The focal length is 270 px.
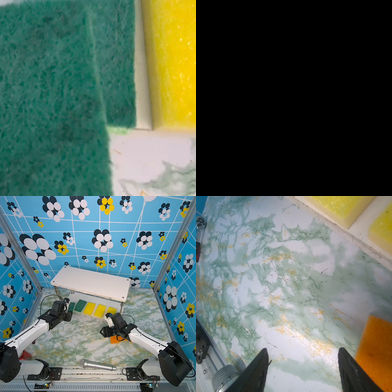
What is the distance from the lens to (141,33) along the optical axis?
0.666 ft

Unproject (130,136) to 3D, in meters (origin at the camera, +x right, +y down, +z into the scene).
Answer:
(0.024, 0.032, 0.256)

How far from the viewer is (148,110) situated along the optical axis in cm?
19.3

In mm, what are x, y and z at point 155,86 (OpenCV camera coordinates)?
(31, -6, 186)

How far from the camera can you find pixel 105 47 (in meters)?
0.179

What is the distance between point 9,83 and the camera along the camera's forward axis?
74 millimetres

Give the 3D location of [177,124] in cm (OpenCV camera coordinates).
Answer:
(4.0, 1.4, 17.6)

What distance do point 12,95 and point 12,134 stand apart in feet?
0.034

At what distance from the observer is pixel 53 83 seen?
0.077m

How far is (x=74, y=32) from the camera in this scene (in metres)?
0.082

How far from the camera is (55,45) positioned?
0.080 metres

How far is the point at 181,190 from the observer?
0.252 m

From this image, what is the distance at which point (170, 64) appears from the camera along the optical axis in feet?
0.602
